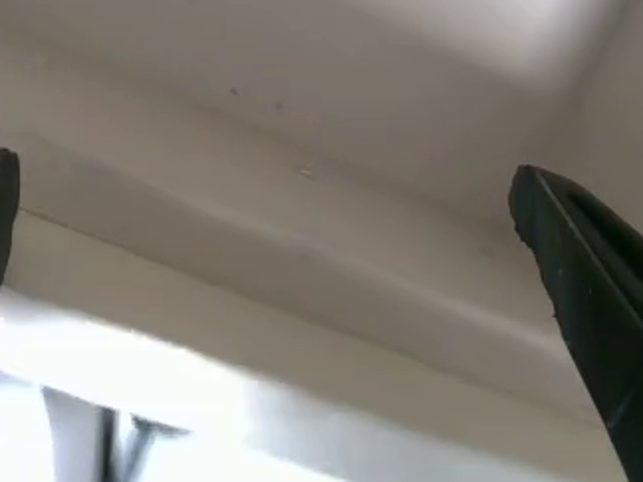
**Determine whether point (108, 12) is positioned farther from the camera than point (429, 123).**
nope

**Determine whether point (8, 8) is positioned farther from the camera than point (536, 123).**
nope

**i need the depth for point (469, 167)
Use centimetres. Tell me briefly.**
It's 29.5 cm away.

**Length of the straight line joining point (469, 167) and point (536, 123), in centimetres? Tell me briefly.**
It comes to 3.3 cm.

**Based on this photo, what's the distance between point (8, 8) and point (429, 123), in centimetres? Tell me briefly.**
Approximately 18.0 cm.

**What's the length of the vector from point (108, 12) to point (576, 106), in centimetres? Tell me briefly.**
Best guess: 19.4 cm.

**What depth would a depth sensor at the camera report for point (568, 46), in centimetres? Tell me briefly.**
About 27.8 cm from the camera.

